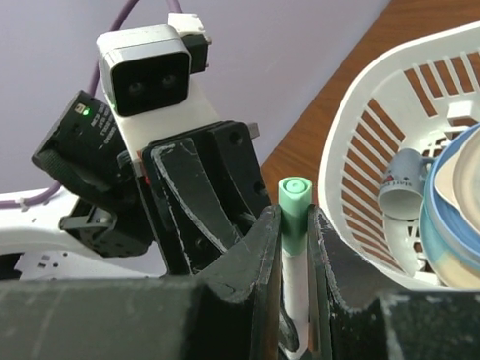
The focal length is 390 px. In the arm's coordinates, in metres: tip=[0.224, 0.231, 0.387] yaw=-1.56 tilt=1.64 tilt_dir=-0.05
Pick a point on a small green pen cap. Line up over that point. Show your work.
Small green pen cap: pixel (294, 196)
Where the gripper would land: (294, 214)
Error right in the picture: about 0.009 m
Error up in the picture: about -0.004 m
Picture right, in the arm's axes = (cos(yaw), sin(yaw)) = (cos(-1.56), sin(-1.56)) = (0.011, -1.000)
Picture up, in the arm's axes = (-sin(yaw), cos(yaw)) = (1.000, 0.011)
Move = error right * picture right + error up * picture up = 0.009 * (0.011, -1.000) + (-0.004) * (1.000, 0.011) = (-0.004, -0.009) m
Target = tip + move = (0.224, 0.231) + (-0.004, -0.009) = (0.220, 0.222) m
Distance to move = sqrt((-0.004)^2 + (-0.009)^2) = 0.010 m
Lined up before the move (within 0.02 m)? 0.010 < 0.02, so yes
